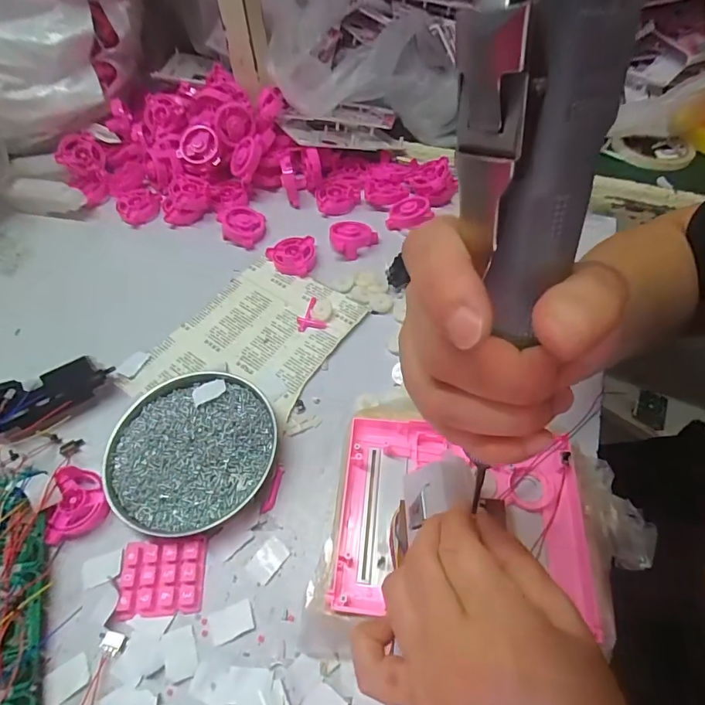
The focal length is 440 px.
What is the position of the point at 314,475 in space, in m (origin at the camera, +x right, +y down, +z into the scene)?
(-0.032, 0.101, 0.366)

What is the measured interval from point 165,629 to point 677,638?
381 millimetres

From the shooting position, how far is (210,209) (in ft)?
1.77

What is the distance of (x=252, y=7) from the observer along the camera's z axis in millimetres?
502

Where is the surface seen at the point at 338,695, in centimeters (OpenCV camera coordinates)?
(-0.9, 21.8, 28.3)

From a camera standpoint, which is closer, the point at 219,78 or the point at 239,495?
the point at 239,495

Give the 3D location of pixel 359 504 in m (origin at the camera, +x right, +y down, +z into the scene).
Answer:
(0.005, 0.111, 0.323)

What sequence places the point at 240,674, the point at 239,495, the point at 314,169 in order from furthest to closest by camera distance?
the point at 314,169
the point at 239,495
the point at 240,674

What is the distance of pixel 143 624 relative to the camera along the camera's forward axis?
0.31 m

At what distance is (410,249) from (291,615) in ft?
0.93

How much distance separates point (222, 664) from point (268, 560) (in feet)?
0.22

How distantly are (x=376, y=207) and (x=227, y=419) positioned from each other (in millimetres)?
321

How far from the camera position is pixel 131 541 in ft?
1.10

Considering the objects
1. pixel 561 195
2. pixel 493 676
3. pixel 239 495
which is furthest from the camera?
pixel 239 495

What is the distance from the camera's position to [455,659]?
180 millimetres

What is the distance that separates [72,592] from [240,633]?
12.9 centimetres

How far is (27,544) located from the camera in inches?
12.64

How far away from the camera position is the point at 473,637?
18.0 cm

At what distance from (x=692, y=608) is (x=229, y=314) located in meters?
0.47

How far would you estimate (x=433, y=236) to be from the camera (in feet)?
0.44

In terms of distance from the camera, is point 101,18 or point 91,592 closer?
point 91,592

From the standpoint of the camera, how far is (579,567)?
289mm

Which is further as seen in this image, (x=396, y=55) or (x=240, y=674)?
(x=396, y=55)
